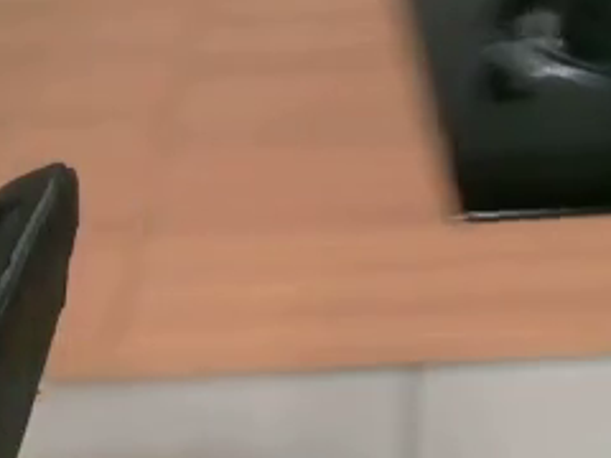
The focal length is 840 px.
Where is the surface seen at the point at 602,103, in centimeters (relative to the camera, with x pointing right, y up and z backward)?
(22.1, 9.4, -60.4)

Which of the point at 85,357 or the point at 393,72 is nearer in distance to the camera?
the point at 85,357

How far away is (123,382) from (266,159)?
0.634 feet

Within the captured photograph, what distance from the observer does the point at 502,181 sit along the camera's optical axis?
21.09 inches

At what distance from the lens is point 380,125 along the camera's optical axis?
0.592 m

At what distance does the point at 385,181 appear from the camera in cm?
54.1

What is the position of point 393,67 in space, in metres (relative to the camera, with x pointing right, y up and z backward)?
(0.071, 0.130, -0.657)

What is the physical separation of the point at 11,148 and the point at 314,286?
262mm

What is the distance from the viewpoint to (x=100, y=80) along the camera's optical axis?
66.3cm

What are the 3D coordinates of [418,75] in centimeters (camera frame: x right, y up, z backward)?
(9.0, 12.2, -64.8)

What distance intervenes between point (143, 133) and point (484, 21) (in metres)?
0.315

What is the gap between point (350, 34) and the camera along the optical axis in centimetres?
70.8

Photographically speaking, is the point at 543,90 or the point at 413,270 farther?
the point at 543,90

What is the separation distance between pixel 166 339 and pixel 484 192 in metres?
0.222

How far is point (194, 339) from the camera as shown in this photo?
44.3 centimetres

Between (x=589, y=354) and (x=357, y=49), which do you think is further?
(x=357, y=49)

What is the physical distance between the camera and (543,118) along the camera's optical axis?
59.2cm

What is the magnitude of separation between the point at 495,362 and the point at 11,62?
0.479 meters

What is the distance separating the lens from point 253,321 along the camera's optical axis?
1.479 feet

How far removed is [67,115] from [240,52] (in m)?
0.153

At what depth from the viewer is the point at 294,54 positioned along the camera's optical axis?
683 mm
